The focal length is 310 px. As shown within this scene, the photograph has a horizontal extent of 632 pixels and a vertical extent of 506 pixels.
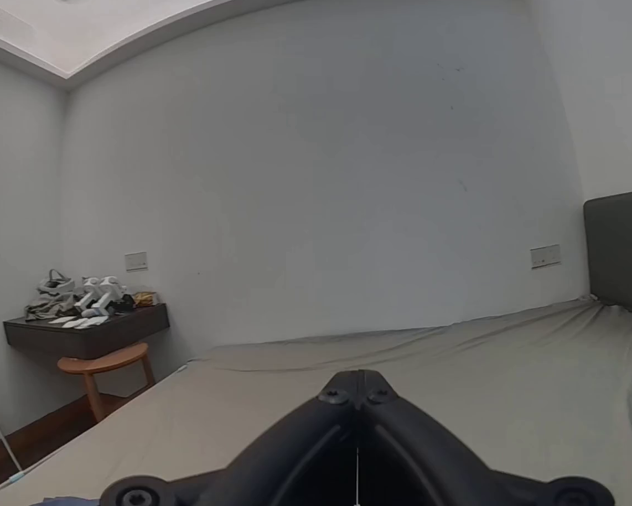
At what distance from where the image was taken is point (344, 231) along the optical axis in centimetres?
144.4

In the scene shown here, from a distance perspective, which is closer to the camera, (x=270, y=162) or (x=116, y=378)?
(x=270, y=162)

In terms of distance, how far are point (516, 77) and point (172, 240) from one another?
6.696 ft

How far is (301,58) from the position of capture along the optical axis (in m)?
1.438

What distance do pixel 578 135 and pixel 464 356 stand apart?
1263 mm

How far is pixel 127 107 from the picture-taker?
1.648 m

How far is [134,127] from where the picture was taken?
1.640 meters

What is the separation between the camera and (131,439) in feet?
2.309

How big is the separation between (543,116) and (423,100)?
0.659 meters

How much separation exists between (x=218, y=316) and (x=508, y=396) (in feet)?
4.485

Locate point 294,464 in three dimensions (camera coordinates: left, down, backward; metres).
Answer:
(0.007, 0.051, -0.065)

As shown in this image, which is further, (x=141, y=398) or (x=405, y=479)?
(x=141, y=398)

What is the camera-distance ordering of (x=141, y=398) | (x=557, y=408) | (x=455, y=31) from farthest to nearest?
(x=455, y=31), (x=141, y=398), (x=557, y=408)

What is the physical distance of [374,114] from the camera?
4.549ft

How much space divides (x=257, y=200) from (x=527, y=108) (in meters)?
1.457

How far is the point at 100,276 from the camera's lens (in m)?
1.741

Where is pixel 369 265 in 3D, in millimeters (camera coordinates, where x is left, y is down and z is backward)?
(-247, 58, -1430)

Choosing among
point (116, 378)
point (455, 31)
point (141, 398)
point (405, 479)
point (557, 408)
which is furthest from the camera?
point (116, 378)

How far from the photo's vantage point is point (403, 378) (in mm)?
938

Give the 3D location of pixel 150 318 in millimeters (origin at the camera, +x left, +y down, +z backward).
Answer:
(875, 348, -1509)

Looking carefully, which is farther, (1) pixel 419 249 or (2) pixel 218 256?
(2) pixel 218 256

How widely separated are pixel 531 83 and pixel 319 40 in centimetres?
115.7

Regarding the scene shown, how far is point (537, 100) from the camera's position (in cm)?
121.8
